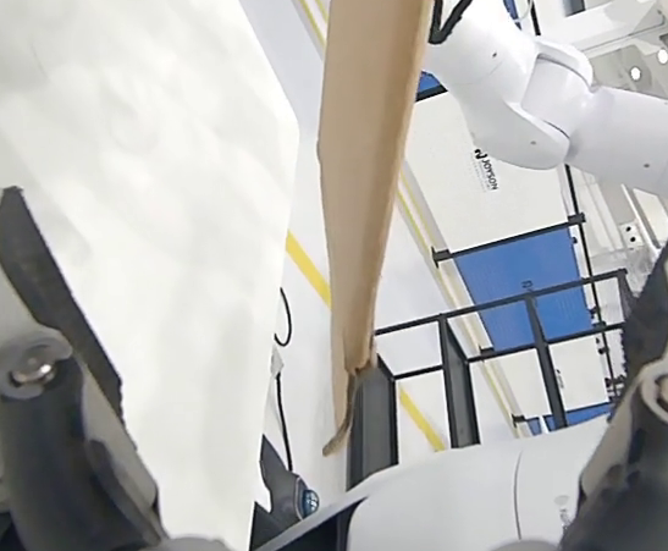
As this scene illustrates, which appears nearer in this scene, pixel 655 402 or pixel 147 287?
pixel 655 402

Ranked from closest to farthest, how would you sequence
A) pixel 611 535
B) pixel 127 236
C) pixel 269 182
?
pixel 611 535, pixel 127 236, pixel 269 182

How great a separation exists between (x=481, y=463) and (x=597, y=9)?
6135 mm

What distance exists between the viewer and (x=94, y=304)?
32.4 cm

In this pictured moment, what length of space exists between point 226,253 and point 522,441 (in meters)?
0.328

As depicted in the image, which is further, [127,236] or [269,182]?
[269,182]

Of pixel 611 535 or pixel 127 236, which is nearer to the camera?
pixel 611 535

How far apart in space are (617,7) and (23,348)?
6.498 metres

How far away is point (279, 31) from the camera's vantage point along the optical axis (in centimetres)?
265.0

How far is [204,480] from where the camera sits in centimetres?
38.7

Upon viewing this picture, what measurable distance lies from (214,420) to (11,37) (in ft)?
0.868

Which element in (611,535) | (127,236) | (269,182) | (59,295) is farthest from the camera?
(269,182)

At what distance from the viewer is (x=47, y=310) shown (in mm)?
92

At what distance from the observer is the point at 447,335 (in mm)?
2190

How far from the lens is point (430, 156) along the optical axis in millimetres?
3789

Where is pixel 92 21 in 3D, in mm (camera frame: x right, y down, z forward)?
(-157, -164, 368)

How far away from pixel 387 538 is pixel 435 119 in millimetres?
3366

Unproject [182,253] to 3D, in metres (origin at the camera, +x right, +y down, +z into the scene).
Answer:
(-0.107, -0.016, 0.421)

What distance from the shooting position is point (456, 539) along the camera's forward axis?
51.1 centimetres

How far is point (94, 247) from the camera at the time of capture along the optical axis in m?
0.333

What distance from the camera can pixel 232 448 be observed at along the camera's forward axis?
1.408 ft

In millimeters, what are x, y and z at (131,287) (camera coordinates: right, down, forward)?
(-121, 7, 357)

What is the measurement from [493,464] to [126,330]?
356 millimetres
